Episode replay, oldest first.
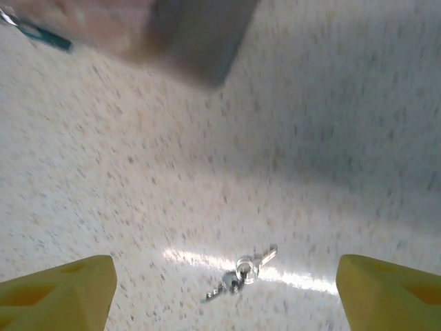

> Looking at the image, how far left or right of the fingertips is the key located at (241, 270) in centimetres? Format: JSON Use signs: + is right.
{"right_cm": 1.1}
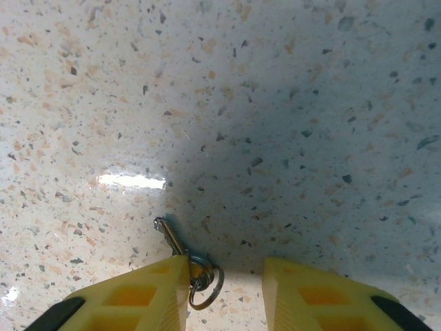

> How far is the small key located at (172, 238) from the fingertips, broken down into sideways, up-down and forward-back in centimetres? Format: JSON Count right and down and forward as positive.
{"right_cm": -1.8, "down_cm": -1.1, "forward_cm": 0.3}
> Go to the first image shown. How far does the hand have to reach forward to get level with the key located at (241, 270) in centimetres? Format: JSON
{"value_cm": 5.6}
